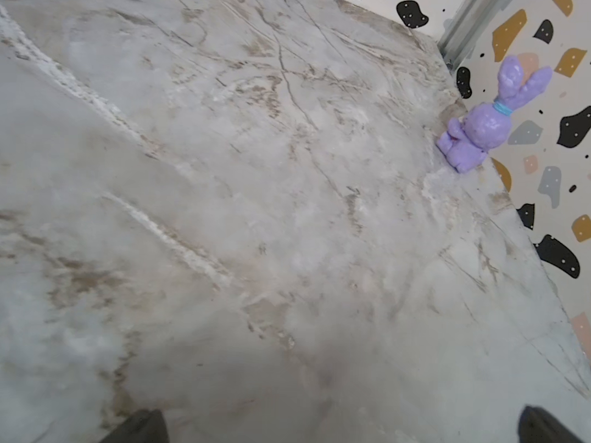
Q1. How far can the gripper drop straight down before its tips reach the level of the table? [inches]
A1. 2.6

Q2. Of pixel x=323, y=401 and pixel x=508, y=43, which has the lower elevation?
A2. pixel x=323, y=401

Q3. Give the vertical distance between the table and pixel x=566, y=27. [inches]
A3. 3.6

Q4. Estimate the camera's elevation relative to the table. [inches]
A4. 6.4

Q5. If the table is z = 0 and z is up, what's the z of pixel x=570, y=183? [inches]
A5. 0.7

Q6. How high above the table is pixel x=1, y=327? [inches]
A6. 0.0

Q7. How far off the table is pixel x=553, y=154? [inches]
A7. 0.8

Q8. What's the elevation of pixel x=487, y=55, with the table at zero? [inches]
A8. 0.6

